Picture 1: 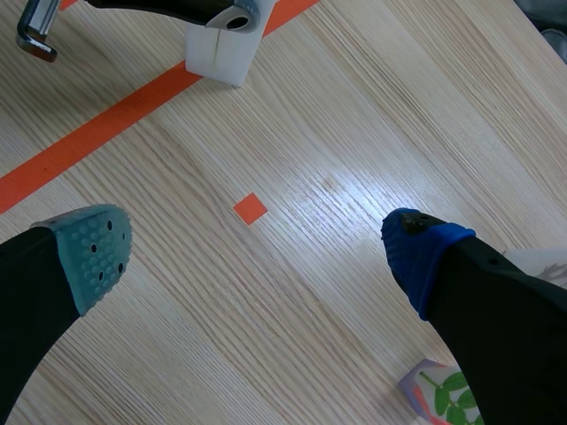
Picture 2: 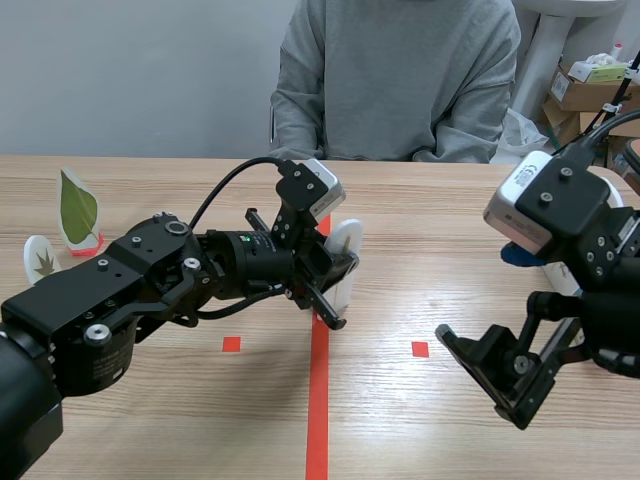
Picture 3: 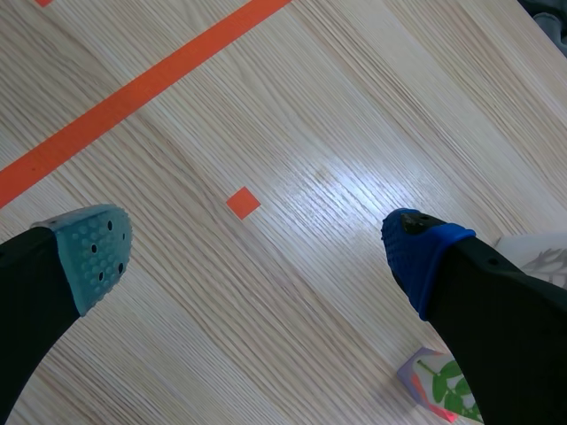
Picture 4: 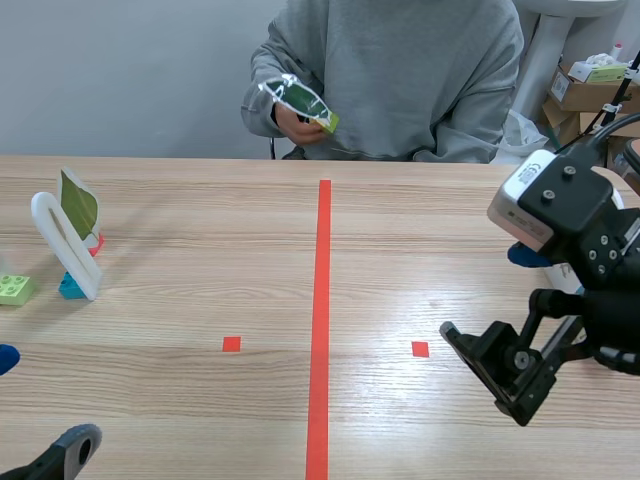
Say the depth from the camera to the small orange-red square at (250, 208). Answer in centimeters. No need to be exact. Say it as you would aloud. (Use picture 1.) twenty-seven centimetres
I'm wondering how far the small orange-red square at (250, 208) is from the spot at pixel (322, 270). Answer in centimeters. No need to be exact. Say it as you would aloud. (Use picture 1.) eight centimetres
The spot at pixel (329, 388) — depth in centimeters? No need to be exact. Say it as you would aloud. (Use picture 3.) twenty-seven centimetres
